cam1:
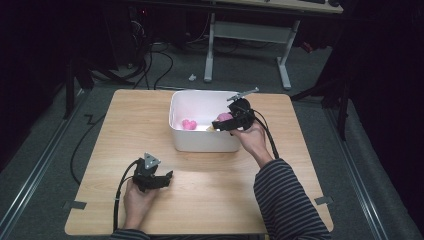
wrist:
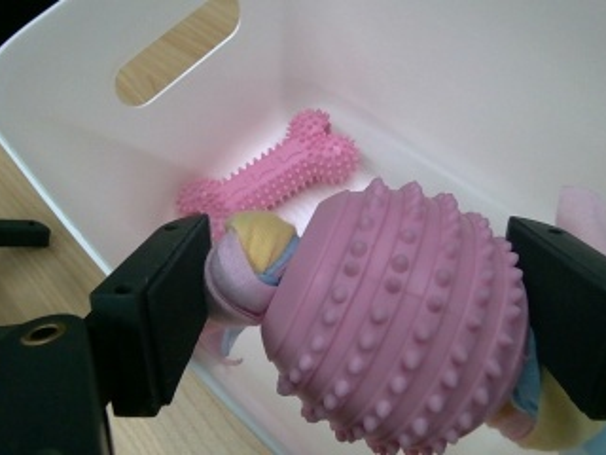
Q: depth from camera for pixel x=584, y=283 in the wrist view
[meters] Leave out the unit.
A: 0.07
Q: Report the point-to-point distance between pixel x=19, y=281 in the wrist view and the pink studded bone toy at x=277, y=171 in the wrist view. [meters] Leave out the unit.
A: 0.20
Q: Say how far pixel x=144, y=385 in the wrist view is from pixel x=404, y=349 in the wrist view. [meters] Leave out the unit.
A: 0.04
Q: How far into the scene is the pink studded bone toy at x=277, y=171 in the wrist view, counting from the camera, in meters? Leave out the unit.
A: 0.26
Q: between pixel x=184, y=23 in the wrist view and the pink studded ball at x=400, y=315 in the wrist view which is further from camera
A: pixel x=184, y=23 in the wrist view
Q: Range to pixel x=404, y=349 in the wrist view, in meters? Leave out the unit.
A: 0.07
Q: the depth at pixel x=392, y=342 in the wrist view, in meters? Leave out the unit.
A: 0.07
